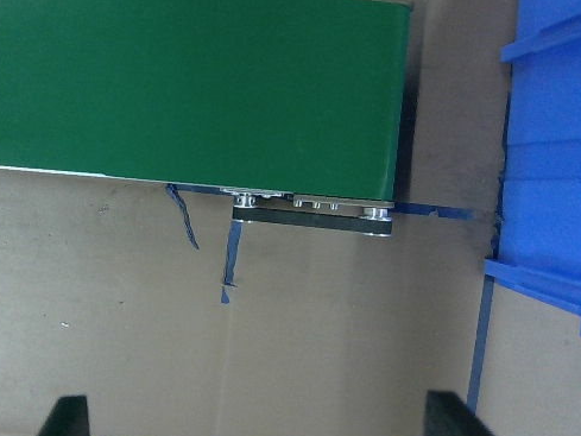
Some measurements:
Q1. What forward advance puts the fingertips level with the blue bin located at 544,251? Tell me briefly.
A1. It's 272 mm.

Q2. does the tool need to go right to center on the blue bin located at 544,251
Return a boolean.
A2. True

